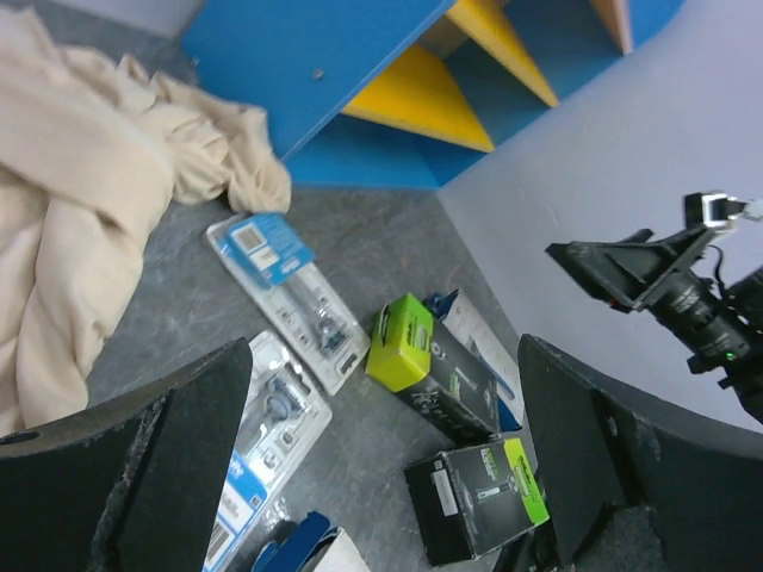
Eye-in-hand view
If one sentence says the beige cloth at (104, 142) is not left of centre and another says the beige cloth at (104, 142) is not right of centre, which sentence is correct, the second or the first?
Answer:
the second
If this photo were rotated 180 degrees, which side would the beige cloth at (104, 142) be on, left or right?
Answer:
right
